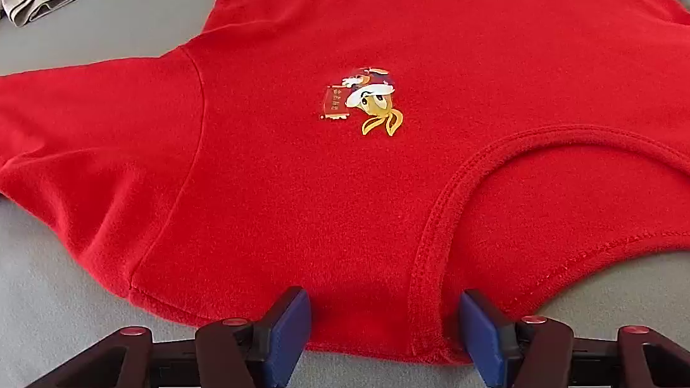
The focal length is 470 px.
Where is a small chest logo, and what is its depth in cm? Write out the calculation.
Location: (370, 88)
Edges: (324, 98), (392, 102)
Apparent size = √((392 − 324)² + (102 − 98)²) = 68 px
Real size ≈ 3.5 cm
Depth = focal length × real size ÷ apparent size = 470 × 3.5 ÷ 68 = 24.2 cm
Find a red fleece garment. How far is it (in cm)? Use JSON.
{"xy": [430, 92], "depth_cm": 23.6}
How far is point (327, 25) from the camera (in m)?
0.294
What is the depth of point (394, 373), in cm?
14.9
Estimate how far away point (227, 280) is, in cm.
16.1
